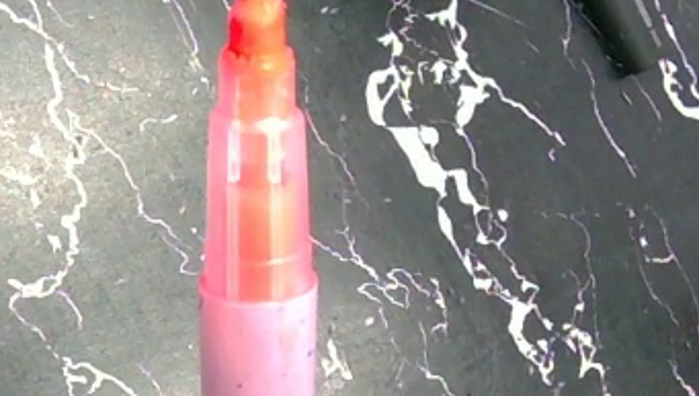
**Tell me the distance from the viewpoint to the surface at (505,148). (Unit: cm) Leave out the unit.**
35.7

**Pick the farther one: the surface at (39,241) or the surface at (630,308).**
surface at (630,308)

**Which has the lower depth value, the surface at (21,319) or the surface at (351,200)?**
surface at (21,319)

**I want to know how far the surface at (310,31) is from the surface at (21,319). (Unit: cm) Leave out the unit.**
14.2

